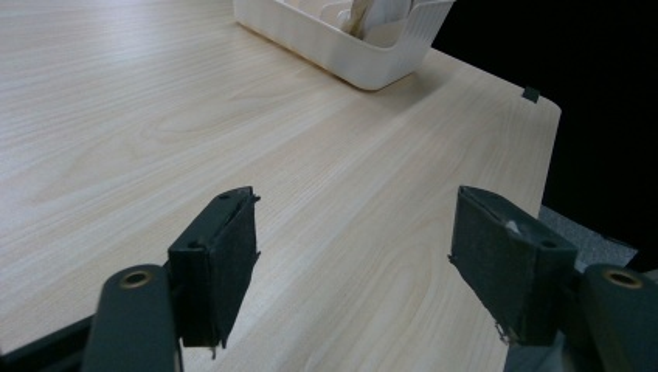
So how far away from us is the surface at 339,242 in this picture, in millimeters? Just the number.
207
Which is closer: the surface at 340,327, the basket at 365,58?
surface at 340,327
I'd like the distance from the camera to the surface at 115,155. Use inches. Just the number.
8.5
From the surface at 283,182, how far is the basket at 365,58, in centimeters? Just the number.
16.8
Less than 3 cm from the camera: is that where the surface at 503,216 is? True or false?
false
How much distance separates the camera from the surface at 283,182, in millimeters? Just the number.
234
